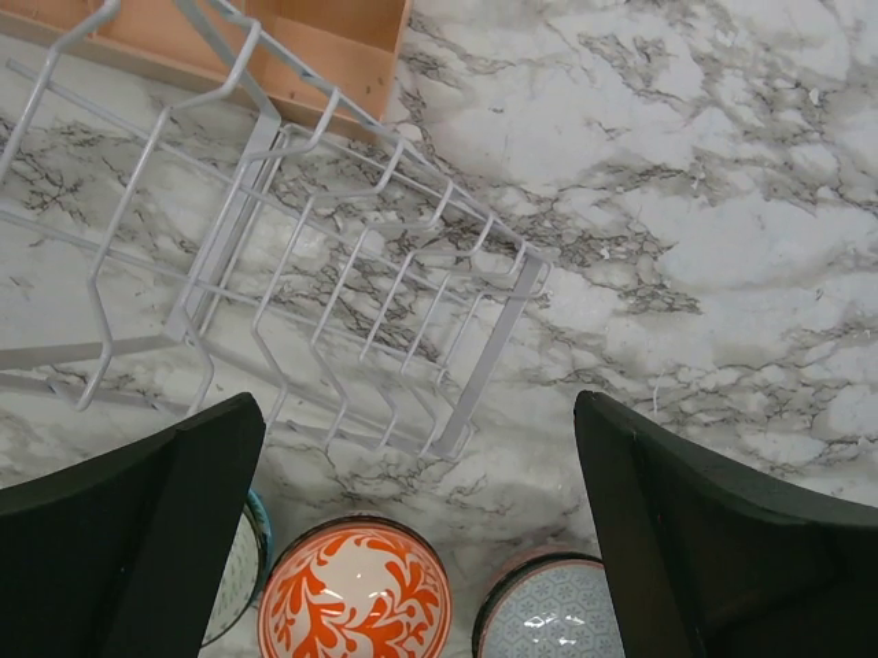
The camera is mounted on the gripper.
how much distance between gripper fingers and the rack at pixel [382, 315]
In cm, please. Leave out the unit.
22
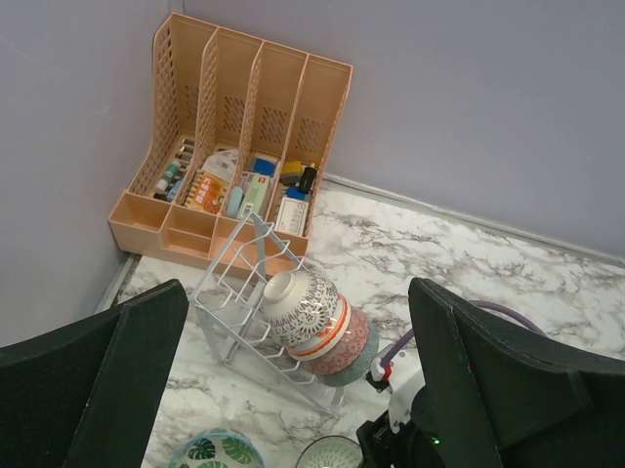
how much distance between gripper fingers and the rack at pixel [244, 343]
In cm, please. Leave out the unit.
37
